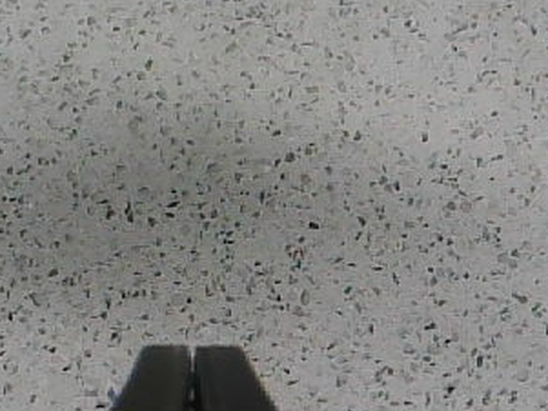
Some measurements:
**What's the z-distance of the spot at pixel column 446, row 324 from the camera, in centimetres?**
Roughly 25.1 centimetres.

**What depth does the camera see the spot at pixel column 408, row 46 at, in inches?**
Looks like 10.6 inches.

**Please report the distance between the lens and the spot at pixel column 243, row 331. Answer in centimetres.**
Around 24.3 centimetres.

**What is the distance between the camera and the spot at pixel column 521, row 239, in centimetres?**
26.0 centimetres from the camera.

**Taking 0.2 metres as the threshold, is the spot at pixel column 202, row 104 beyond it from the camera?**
Yes.

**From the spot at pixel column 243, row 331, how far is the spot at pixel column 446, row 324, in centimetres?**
It comes to 5.6 centimetres.

